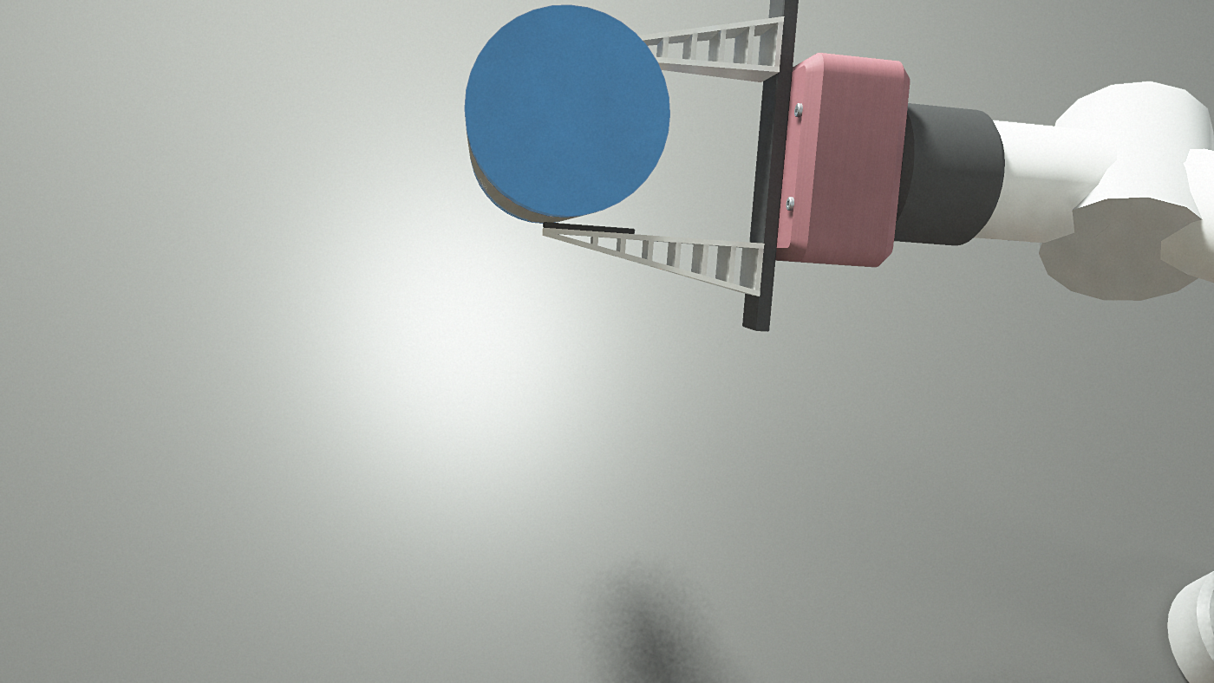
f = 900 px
Find out if the spot at <561, 209> is farther than 60cm from the camera
(yes/no) -> No.
Find out if the bottle at <564, 113> is farther than 10cm from the camera
(yes/no) -> Yes.
Find out if the spot at <159, 393> is farther than 80cm from the camera
(yes/no) -> No.
Find out if the spot at <93, 434> is farther than 33cm from the camera
(yes/no) -> Yes.
